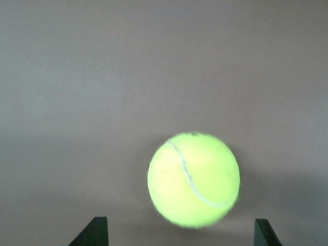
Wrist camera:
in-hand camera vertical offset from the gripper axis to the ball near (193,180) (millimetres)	27 up
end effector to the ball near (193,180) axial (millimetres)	10
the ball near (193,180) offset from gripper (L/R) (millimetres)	7 right
